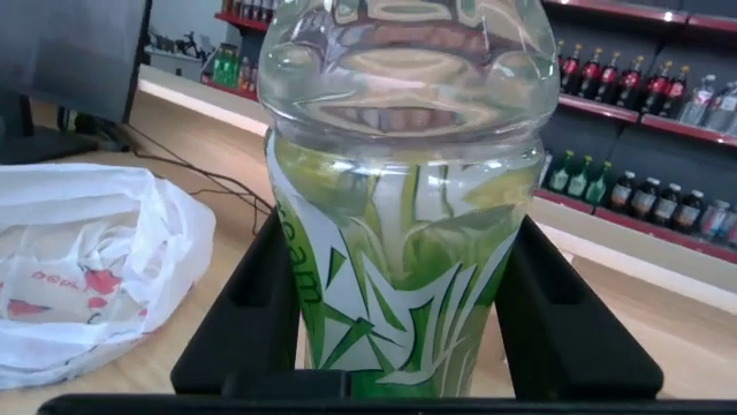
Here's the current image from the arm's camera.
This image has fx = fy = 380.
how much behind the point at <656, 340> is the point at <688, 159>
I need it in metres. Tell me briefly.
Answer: 1.091m behind.
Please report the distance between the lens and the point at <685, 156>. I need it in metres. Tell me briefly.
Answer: Around 1.526m.
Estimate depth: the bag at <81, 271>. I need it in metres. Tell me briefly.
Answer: Depth: 0.419m.
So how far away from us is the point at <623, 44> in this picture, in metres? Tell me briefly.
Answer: 1.563m from the camera.
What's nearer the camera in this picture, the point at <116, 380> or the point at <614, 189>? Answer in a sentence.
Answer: The point at <116, 380> is nearer.
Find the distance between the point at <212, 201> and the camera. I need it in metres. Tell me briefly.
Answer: Around 0.653m.
